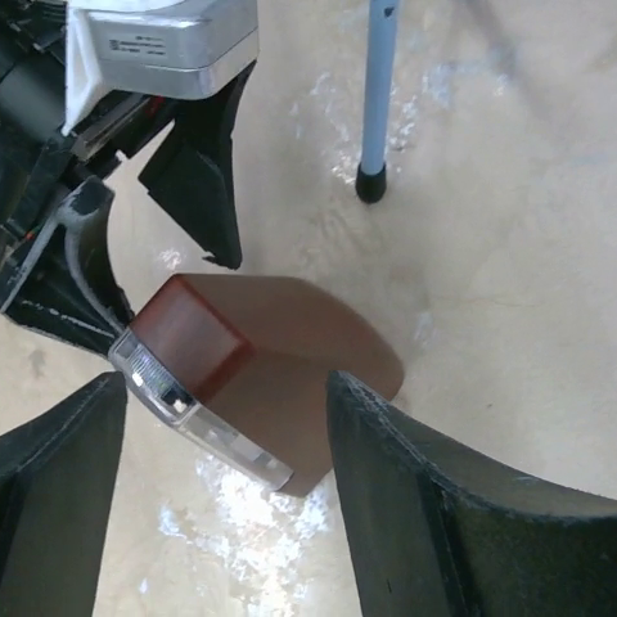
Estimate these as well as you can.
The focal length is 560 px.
Hey, is the brown metronome within 5.3 centimetres of your fingertips right now? (Y/N)
Answer: Y
